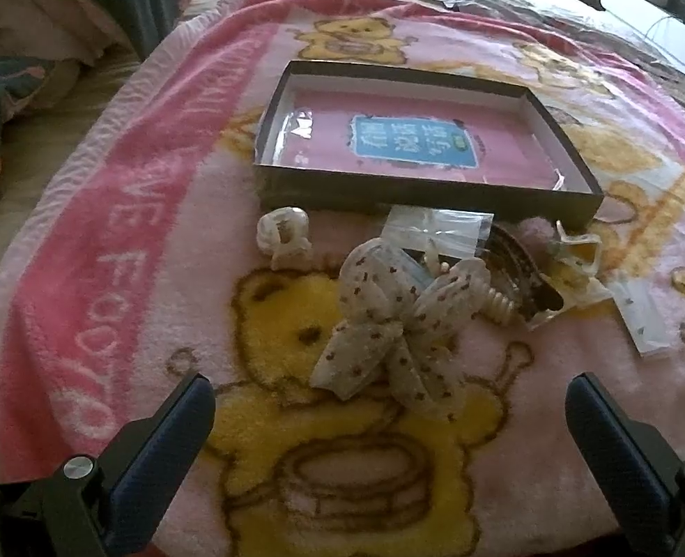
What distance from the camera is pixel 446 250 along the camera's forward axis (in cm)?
29.3

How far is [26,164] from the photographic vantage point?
38.0cm

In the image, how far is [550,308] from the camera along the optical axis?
25.8 cm

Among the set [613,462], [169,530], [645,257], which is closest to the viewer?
[613,462]

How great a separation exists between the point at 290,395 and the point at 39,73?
1.574 feet

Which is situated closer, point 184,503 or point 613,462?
point 613,462

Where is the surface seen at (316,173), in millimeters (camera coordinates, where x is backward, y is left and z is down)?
(-312, 20, -77)

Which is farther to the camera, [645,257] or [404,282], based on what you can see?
[645,257]

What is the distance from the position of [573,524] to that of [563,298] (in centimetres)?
15.6

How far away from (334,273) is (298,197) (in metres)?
0.074

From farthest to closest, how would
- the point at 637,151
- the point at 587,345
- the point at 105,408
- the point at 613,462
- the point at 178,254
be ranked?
the point at 637,151, the point at 178,254, the point at 587,345, the point at 105,408, the point at 613,462

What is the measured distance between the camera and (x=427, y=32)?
26.12 inches

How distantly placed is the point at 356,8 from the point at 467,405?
0.755 m

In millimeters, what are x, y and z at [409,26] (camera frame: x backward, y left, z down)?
(-678, -112, -458)

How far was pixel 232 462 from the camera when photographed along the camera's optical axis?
0.216 metres

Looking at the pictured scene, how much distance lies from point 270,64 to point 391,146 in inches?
9.81

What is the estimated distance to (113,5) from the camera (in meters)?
0.403

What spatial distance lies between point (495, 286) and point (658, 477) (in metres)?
0.235

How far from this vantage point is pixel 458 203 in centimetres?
33.0

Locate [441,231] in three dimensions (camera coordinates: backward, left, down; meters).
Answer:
(-0.301, -0.071, -0.034)

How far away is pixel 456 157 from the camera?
0.401m

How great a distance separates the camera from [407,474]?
221 millimetres
